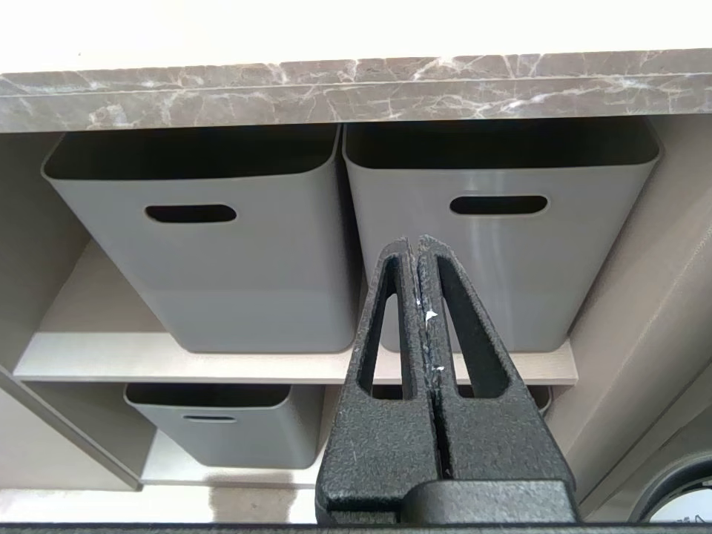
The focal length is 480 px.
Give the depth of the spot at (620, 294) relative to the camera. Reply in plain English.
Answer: The depth of the spot at (620, 294) is 0.436 m.
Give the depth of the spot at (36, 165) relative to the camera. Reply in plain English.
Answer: The depth of the spot at (36, 165) is 0.651 m.
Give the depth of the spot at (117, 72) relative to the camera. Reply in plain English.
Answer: The depth of the spot at (117, 72) is 0.252 m.
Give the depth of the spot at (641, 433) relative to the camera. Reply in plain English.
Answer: The depth of the spot at (641, 433) is 0.502 m.
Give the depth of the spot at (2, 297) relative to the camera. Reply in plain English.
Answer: The depth of the spot at (2, 297) is 0.600 m.
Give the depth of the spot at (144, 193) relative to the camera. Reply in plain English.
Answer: The depth of the spot at (144, 193) is 0.398 m.
